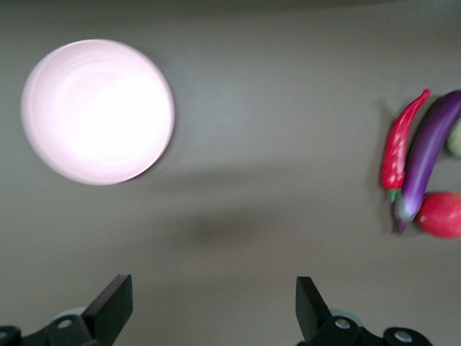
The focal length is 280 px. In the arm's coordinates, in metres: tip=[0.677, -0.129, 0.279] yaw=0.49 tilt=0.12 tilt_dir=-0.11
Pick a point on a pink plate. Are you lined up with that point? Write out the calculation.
Pink plate: pixel (98, 109)
Spot straight below the gripper: (209, 188)
Offset right in the image ≈ -0.157 m
Offset up in the image ≈ 0.124 m
Image right, in the arm's axes = (cos(yaw), sin(yaw)) = (cos(0.49), sin(0.49)) = (0.882, 0.471)
Image up, in the arm's axes = (-sin(yaw), cos(yaw)) = (-0.471, 0.882)
Move = offset right × image right + offset up × image up = -0.157 × (0.882, 0.471) + 0.124 × (-0.471, 0.882) = (-0.197, 0.035) m
New position = tip + move = (0.677, -0.129) + (-0.197, 0.035) = (0.480, -0.094) m
Length of the move = √((-0.197)² + 0.035²) = 0.200 m
Lined up (within 0.02 m)? 0.200 ≥ 0.02, so no
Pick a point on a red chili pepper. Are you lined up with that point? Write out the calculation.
Red chili pepper: pixel (392, 169)
Spot straight below the gripper: (209, 188)
Offset right in the image ≈ 0.299 m
Offset up in the image ≈ 0.023 m
Image right, in the arm's axes = (cos(yaw), sin(yaw)) = (cos(0.49), sin(0.49)) = (0.882, 0.471)
Image up, in the arm's axes = (-sin(yaw), cos(yaw)) = (-0.471, 0.882)
Move = offset right × image right + offset up × image up = 0.299 × (0.882, 0.471) + 0.023 × (-0.471, 0.882) = (0.253, 0.161) m
New position = tip + move = (0.677, -0.129) + (0.253, 0.161) = (0.930, 0.032) m
Length of the move = √(0.253² + 0.161²) = 0.300 m
Lined up (within 0.02 m)? 0.300 ≥ 0.02, so no
